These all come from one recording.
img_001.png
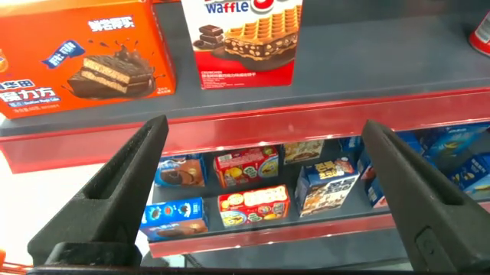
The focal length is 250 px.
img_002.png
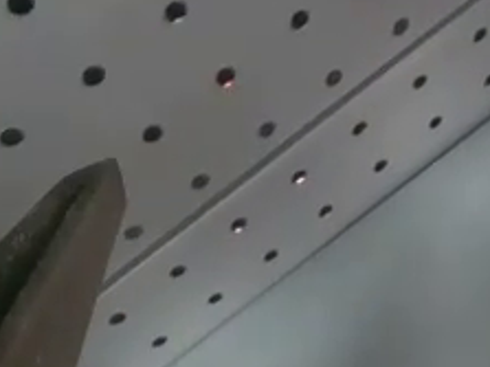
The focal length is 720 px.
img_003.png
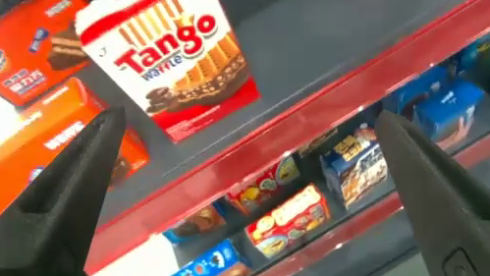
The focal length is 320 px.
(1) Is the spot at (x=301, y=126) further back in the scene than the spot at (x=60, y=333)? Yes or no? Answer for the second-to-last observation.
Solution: yes
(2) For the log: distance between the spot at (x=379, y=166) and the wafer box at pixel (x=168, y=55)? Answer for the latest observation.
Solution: 0.458 m
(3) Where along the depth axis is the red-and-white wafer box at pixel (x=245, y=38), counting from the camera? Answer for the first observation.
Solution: 0.221 m
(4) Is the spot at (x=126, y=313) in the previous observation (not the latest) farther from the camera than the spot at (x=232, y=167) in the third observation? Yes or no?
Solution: no
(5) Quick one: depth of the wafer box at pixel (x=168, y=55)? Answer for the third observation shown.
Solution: 0.236 m
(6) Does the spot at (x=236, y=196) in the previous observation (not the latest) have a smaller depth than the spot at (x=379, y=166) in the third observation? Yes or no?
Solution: yes
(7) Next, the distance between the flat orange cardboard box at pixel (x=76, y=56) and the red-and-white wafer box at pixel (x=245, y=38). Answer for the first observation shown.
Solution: 0.147 m
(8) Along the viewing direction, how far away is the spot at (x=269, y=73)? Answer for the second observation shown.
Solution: 0.200 m
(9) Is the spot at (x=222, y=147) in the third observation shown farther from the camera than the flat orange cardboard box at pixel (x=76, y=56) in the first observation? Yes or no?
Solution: yes
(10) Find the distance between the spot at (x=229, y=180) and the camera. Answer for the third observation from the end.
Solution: 0.615 m
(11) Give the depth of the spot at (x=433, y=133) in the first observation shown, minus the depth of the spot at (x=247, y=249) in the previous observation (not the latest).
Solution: 0.350 m
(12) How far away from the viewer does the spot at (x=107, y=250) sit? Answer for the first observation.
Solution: 0.066 m
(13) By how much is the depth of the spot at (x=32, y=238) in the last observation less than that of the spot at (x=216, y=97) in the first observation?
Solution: 0.190 m
